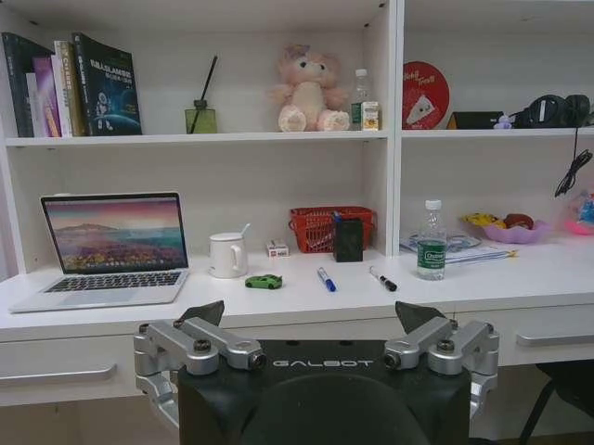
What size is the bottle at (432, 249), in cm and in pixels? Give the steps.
Actual span ~ 17.4 cm
Edges: (432, 200), (432, 279)
Apparent span = 279 - 200 = 79 px
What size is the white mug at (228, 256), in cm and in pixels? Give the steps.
Actual span ~ 10.5 cm
Edges: (228, 233), (228, 277)
Apparent span = 277 - 233 = 44 px
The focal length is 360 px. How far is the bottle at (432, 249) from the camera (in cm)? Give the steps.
Distance from the camera = focal length * actual span / apparent span = 360 * 17.4 / 79 = 79.3 cm
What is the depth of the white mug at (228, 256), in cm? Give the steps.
Distance from the camera = focal length * actual span / apparent span = 360 * 10.5 / 44 = 85.9 cm
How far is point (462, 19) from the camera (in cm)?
103.2
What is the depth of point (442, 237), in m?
0.78
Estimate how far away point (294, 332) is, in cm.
66.6
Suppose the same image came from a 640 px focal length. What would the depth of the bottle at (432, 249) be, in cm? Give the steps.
Distance from the camera = focal length * actual span / apparent span = 640 * 17.4 / 79 = 141.0 cm
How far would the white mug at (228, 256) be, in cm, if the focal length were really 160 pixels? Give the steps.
Distance from the camera = focal length * actual span / apparent span = 160 * 10.5 / 44 = 38.2 cm
